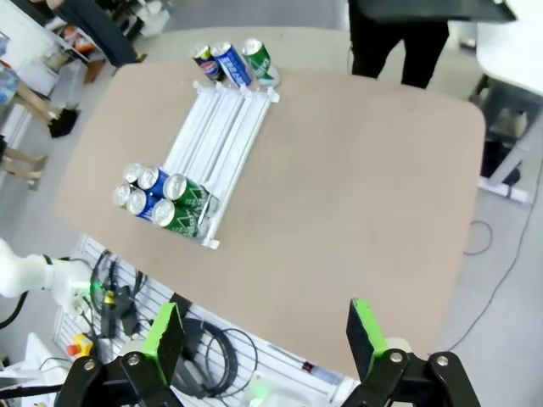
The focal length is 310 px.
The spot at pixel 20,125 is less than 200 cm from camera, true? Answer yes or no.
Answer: No.
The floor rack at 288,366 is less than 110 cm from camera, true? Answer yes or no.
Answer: Yes.
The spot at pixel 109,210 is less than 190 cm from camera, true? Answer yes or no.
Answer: Yes.
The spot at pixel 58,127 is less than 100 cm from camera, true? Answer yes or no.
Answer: No.
